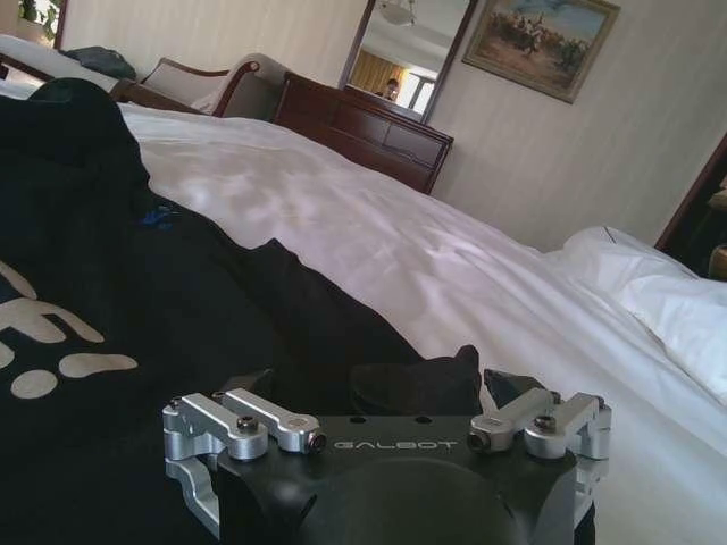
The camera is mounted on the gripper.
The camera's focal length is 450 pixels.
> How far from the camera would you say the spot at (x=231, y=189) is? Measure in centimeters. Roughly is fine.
51 centimeters
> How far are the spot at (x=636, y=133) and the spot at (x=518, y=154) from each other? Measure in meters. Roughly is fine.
0.75 meters
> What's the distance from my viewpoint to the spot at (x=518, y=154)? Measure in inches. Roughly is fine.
123 inches
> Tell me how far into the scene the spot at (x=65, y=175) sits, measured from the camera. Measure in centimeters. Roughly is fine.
31 centimeters
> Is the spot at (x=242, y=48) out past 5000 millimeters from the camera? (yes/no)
no
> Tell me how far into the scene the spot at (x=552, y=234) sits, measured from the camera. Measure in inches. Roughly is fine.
126 inches
